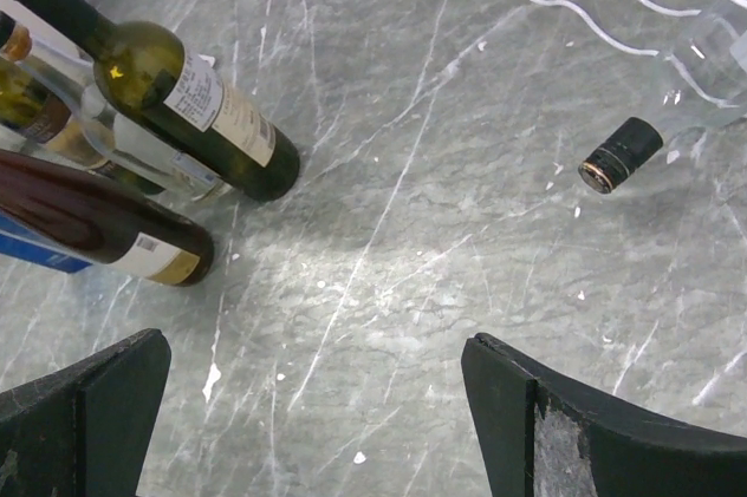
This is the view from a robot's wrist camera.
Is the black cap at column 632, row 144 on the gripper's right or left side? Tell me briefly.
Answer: I'm going with right.
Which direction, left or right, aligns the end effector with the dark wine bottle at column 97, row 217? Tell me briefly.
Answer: I'm going with left.
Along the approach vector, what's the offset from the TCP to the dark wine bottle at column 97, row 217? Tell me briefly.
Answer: Around 23.9 cm to go.
